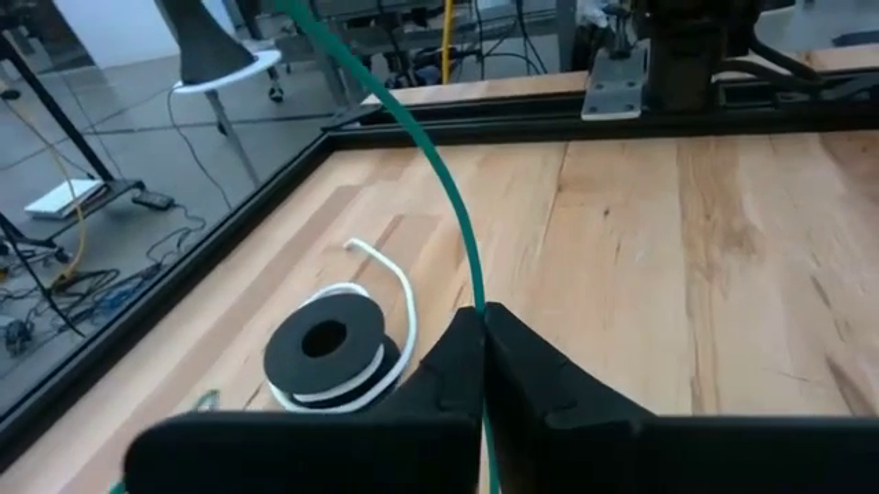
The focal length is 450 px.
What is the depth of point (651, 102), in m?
0.386
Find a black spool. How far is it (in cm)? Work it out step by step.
Pixel: (324, 343)
Edges: (270, 382), (384, 325)
Apparent span = √((384 − 270)² + (382 − 325)²) = 127 px
Actual span ≈ 6.4 cm
Depth = focal length × actual span / apparent span = 450 × 6.4 / 127 = 22.7 cm
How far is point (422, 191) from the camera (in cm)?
40.5
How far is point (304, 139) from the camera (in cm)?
262.7
